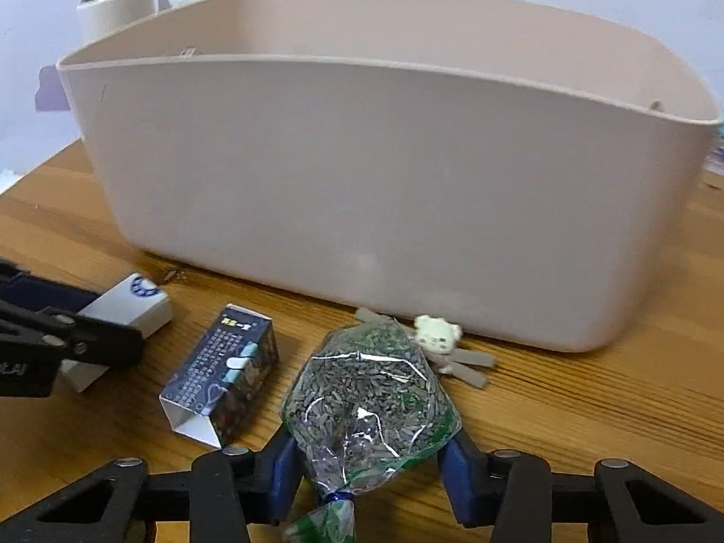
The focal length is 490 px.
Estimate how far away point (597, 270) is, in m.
0.159
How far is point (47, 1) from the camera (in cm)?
60.3
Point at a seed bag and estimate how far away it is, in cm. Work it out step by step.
Position in the image: (366, 408)
Edges: (287, 394), (393, 476)
Size in pixels = √((393 - 287)² + (476 - 394)²) = 134 px
Actual size ≈ 3.6 cm
Distance = focal length · actual size / size in pixels = 490 · 3.6 / 134 = 13.2 cm
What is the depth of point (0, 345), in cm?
10.9
